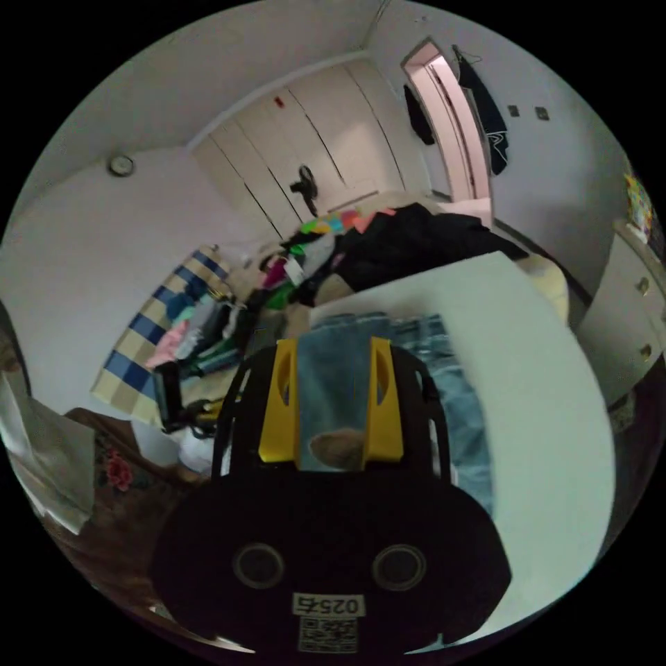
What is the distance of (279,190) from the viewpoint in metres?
2.41

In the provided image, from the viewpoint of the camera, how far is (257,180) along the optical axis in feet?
7.34

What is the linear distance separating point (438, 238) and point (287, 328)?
63.8 centimetres

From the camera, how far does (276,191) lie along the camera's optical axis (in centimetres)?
242.2

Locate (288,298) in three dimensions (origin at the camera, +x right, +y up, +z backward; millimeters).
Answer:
(-207, 190, -854)

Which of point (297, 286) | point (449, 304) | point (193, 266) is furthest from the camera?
point (193, 266)

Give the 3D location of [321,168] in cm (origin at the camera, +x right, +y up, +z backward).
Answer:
(-20.0, 255.4, -224.4)

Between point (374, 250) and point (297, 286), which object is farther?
point (297, 286)

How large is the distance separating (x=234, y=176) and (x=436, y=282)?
138.24 inches

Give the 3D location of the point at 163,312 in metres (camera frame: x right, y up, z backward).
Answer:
(-1.317, 0.220, -1.153)

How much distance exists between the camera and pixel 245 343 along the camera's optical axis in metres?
0.76

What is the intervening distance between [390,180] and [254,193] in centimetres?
210.7

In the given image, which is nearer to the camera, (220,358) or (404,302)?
(404,302)

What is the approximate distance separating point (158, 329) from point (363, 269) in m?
1.47

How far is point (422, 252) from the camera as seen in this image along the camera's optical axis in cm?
54.6

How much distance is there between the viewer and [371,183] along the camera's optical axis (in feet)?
7.90

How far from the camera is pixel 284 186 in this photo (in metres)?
2.38

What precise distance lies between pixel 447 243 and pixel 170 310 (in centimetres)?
169.1

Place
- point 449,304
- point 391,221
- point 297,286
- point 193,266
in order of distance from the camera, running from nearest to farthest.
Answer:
point 449,304, point 391,221, point 297,286, point 193,266

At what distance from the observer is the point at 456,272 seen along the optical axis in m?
0.27

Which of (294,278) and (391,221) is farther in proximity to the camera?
(294,278)

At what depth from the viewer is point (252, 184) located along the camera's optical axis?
2.28m

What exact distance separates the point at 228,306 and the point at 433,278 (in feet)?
2.50
